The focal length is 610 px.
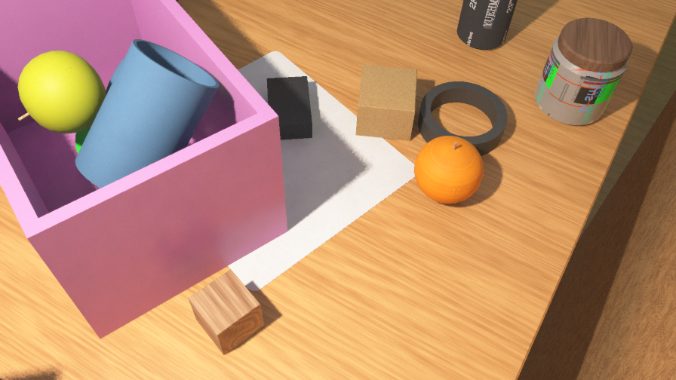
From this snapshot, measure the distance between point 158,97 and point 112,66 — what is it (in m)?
0.282

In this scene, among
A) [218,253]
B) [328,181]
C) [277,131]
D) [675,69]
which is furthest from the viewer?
[675,69]

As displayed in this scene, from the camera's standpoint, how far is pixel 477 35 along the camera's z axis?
772 mm

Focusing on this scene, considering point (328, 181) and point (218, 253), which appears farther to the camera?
point (328, 181)

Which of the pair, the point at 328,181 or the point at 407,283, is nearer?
the point at 407,283

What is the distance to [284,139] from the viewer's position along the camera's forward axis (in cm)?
69.3

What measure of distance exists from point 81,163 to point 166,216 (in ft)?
0.271

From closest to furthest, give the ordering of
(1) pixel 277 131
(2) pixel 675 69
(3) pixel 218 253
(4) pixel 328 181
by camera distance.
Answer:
(1) pixel 277 131
(3) pixel 218 253
(4) pixel 328 181
(2) pixel 675 69

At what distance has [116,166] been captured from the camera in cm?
48.3

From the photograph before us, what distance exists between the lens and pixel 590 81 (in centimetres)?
65.6

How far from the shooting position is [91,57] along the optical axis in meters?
0.685

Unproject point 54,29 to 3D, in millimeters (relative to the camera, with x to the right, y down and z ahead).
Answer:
(-295, -167, 636)

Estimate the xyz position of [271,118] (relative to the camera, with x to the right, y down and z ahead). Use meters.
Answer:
(-0.053, -0.056, 0.482)

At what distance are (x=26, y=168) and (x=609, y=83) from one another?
637 mm

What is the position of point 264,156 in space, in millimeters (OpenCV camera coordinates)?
(-61, -28, 509)

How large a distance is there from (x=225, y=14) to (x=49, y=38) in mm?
252

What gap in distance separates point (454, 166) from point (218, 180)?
0.773ft

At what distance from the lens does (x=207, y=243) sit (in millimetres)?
548

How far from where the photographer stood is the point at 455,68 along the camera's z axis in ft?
2.535

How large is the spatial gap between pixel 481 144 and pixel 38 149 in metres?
0.487

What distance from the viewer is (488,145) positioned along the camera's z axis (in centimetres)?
67.6

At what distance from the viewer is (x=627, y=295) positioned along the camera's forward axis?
628 mm

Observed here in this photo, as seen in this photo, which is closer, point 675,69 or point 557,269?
point 557,269
